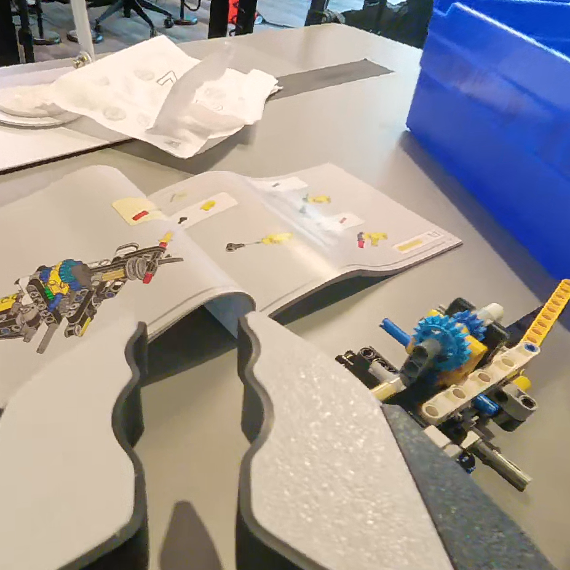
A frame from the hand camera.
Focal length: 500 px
How far does the open instruction booklet at (91, 260) lie from the point of view of this shot, in centimetres? Roughly is fine. Leave out the unit.
Answer: 23
How far does the part-built lego model at (455, 369) lie from the point of view of this shot, in centimetres? Roughly is fine. Leave out the unit.
Answer: 20
How far does the surface at (385, 64) lie from the point of view of this shot, in centimetres? Roughly is fine. Leave out the unit.
Answer: 70
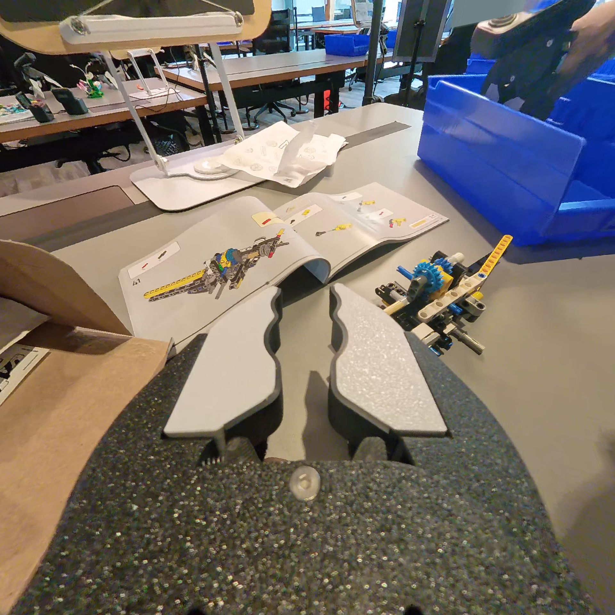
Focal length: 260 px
How far does the surface at (60, 596) lie from the point of view of this shot, in centimetres? Roughly is fine. Leave out the unit.
Answer: 4
How far does the open instruction booklet at (233, 256) lie from the point of view of this shot, in centimetres? Roughly is fine. Leave out the unit.
Answer: 23
How far does the surface at (133, 270) lie from the point of view of this shot, in centimetres? Roughly is fine. Leave out the unit.
Answer: 25
